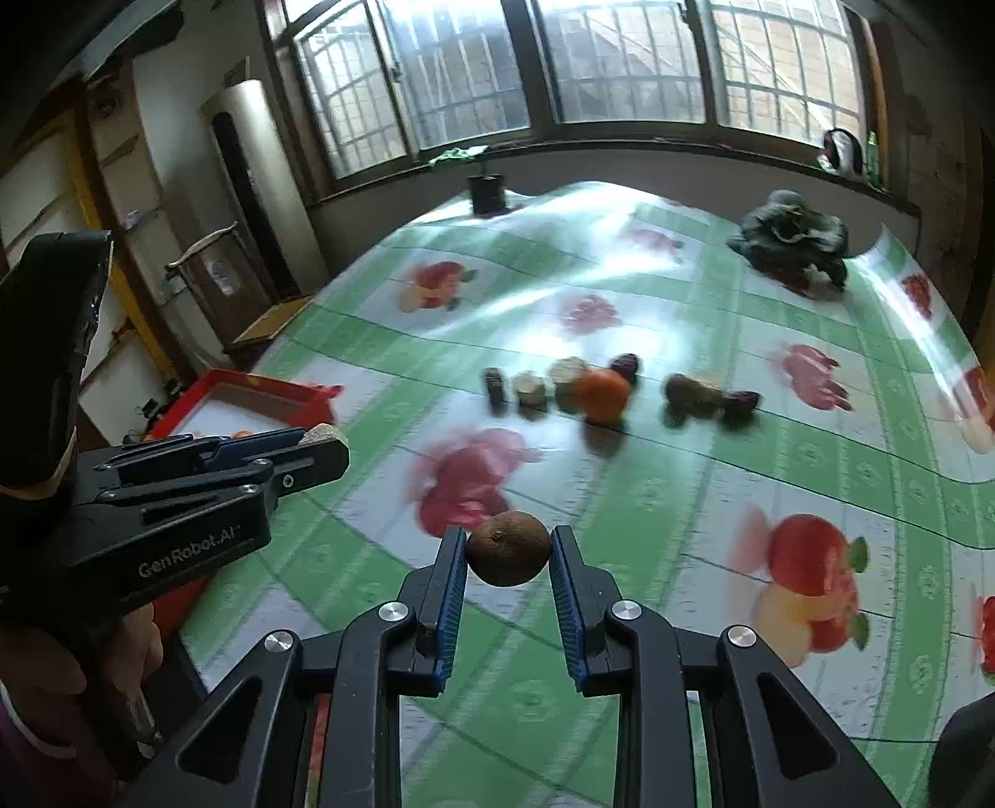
With the gripper opened to 5 cm, will the round brown fruit at pixel x=509, y=545 fit between the fingers? Answer yes or no. -> Yes.
